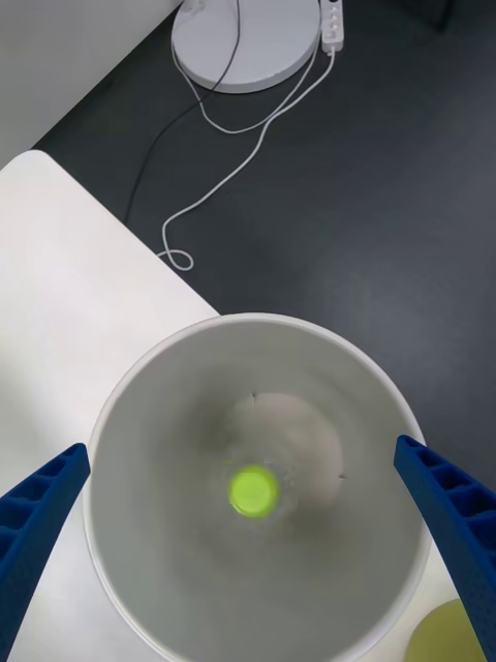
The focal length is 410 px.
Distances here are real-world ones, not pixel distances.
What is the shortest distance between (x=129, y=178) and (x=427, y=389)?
1236 mm

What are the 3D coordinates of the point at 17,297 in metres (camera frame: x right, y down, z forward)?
(-0.317, -0.052, 0.564)

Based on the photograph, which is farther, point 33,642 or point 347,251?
point 347,251

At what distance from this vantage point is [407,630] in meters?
0.405

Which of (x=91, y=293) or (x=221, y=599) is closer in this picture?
(x=221, y=599)

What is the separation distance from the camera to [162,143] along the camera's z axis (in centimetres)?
151.9

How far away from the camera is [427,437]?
108.9cm

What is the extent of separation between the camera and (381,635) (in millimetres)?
210

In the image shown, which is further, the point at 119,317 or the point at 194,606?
the point at 119,317

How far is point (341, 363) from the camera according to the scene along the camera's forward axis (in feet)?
0.889

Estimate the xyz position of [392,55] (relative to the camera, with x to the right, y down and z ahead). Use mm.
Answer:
(550, -1033, 1486)

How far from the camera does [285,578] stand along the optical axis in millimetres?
299

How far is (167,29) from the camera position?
66.92 inches

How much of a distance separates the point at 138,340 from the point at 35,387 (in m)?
0.150

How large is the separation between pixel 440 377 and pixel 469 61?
3.786 feet

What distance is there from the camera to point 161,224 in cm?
141.2

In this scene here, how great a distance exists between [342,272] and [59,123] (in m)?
1.294

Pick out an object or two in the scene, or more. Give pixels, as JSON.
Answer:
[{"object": "small clear plastic bottle", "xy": [255, 488]}]
